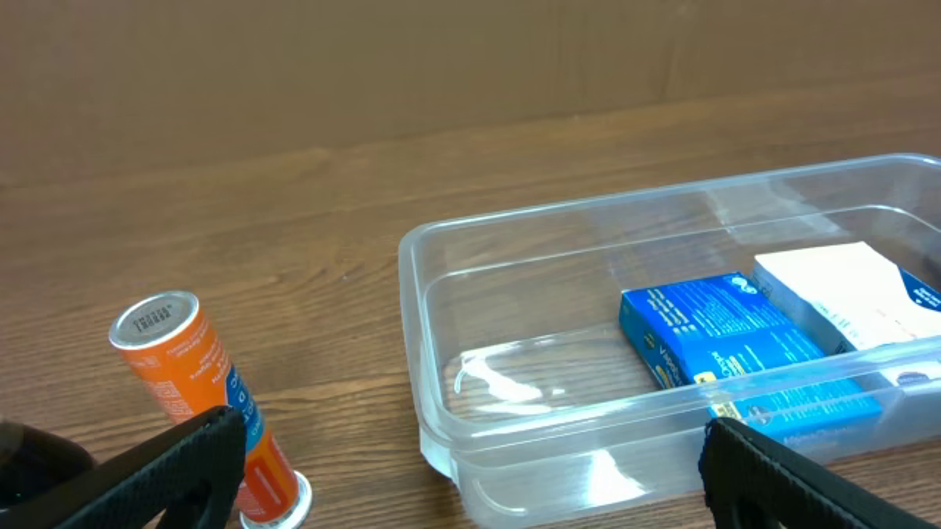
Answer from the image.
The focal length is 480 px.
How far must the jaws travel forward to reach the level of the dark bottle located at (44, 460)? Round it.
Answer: Something like 7 cm.
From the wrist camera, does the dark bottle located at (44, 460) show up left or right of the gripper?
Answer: Left.
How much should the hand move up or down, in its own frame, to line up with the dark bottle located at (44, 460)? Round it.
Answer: Go 8 cm down.
